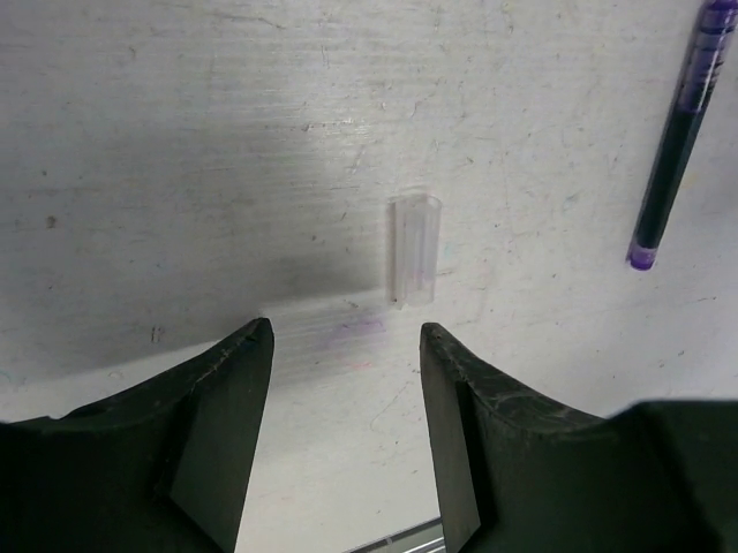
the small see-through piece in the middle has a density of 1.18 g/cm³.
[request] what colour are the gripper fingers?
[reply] the gripper fingers are black.
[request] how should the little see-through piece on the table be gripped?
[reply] gently, by its long sides
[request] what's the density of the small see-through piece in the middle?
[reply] its density is 1.18 g/cm³.
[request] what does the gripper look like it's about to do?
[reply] pick up the small translucent piece
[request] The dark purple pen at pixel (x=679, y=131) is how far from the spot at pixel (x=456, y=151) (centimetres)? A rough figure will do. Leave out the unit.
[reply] 10
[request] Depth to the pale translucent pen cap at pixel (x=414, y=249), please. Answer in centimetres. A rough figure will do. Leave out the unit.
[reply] 16
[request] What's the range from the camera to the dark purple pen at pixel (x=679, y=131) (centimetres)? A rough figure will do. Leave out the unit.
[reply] 17
